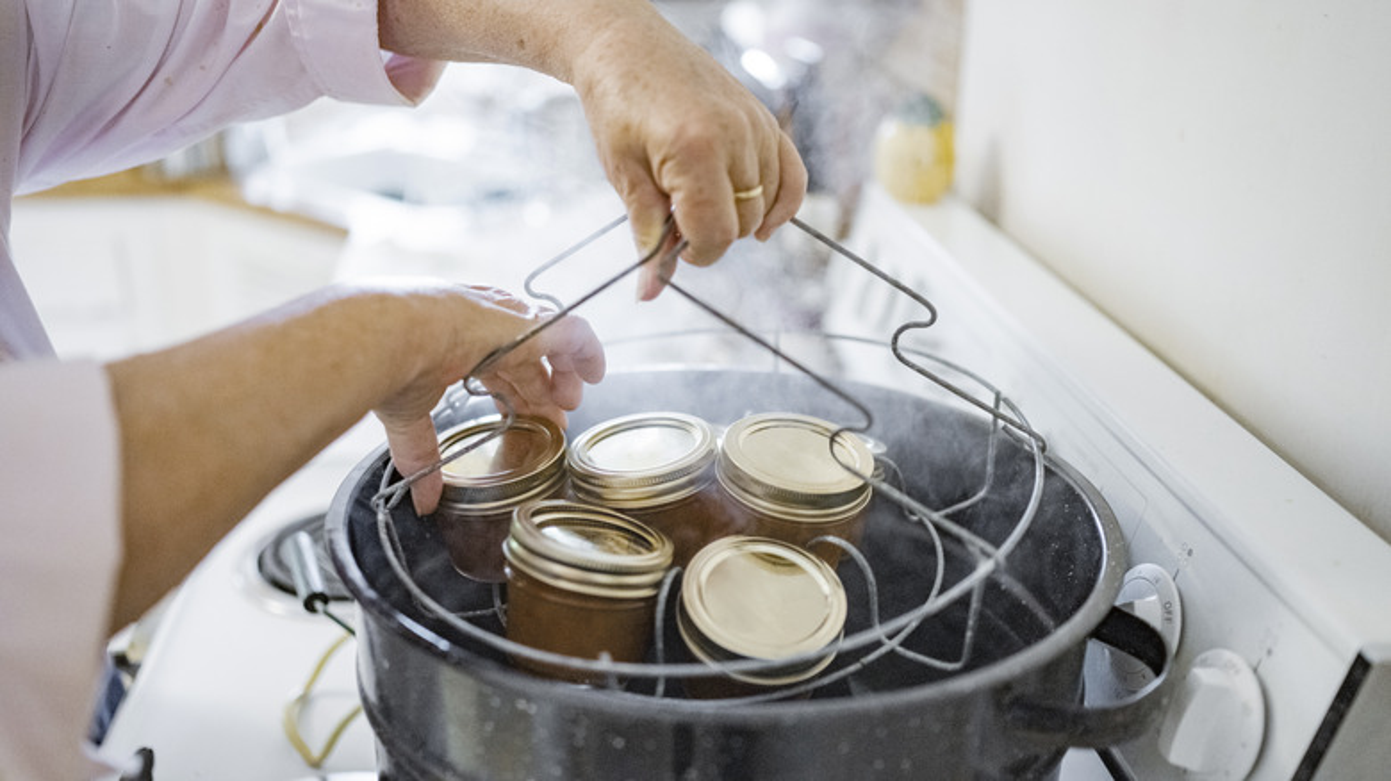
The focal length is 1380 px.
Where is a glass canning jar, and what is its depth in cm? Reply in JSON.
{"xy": [582, 583], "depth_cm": 59.0}
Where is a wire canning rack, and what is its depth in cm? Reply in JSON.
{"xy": [853, 651], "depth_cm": 71.1}
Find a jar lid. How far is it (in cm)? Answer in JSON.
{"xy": [587, 548], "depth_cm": 62.8}
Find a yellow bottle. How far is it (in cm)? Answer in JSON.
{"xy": [915, 150], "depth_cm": 112.8}
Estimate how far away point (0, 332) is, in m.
0.720
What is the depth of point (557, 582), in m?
0.591
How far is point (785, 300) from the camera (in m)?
1.267
